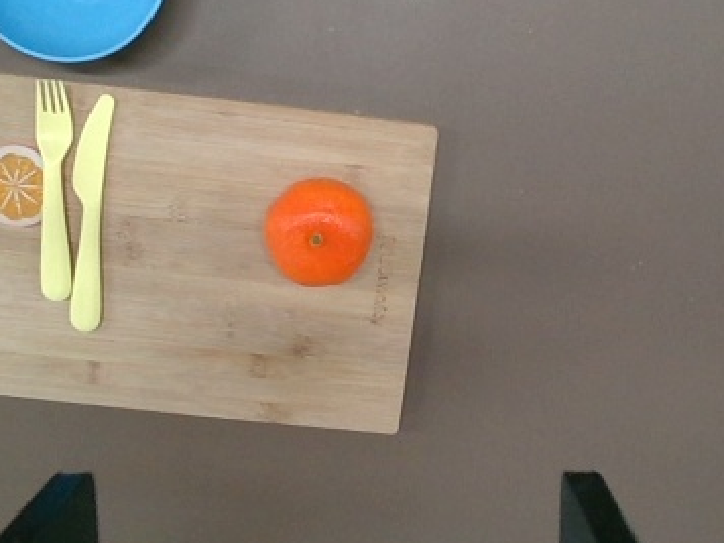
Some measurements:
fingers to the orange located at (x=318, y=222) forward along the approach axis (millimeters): 355
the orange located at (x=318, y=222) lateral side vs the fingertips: left
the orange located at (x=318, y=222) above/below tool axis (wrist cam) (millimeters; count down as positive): -11
